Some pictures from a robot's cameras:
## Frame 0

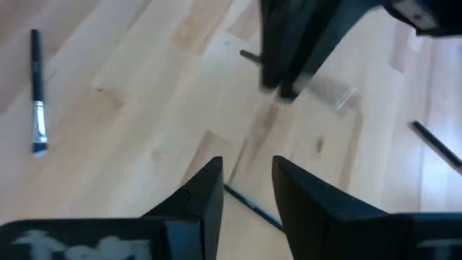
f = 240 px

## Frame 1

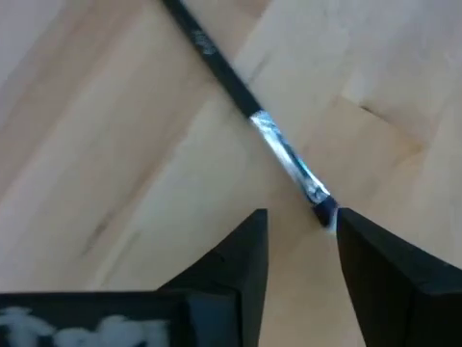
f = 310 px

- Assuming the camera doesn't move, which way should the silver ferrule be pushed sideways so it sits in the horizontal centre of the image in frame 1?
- left
